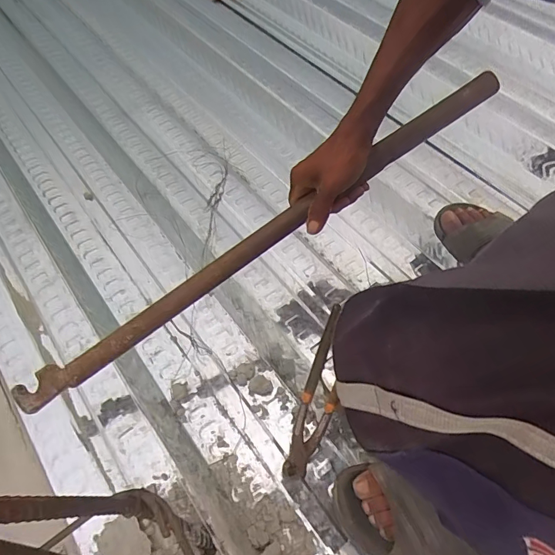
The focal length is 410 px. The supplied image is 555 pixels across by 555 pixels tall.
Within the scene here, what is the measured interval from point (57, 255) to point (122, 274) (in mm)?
115

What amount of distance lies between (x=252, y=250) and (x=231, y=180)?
309 mm

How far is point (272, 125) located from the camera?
884 mm

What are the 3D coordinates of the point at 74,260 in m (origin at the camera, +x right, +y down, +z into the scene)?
(-0.355, -0.030, 0.714)

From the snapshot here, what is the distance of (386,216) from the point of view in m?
0.74

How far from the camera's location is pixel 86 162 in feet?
2.90

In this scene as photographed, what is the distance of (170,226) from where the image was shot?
72.4cm

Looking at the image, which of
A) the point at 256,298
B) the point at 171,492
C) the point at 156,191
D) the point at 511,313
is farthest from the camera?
the point at 156,191

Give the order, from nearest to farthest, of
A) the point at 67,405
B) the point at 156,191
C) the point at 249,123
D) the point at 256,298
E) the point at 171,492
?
the point at 171,492, the point at 67,405, the point at 256,298, the point at 156,191, the point at 249,123

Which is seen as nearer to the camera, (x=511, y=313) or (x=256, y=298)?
(x=511, y=313)

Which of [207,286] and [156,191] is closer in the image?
[207,286]

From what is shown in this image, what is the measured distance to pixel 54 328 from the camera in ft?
1.94

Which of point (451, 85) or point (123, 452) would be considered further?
point (451, 85)

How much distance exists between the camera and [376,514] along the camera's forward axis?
1.466 feet

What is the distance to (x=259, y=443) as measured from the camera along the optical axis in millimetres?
539

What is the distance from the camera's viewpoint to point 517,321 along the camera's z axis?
0.12 m

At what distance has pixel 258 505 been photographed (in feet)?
1.63

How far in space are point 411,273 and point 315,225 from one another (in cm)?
28.9

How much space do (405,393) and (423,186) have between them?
66.4 cm

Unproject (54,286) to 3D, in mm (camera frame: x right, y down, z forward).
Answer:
(-342, 13, 627)

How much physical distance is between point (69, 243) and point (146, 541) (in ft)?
1.72

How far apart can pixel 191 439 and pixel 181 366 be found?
105 mm

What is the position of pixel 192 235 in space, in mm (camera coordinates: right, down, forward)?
(-143, -72, 690)
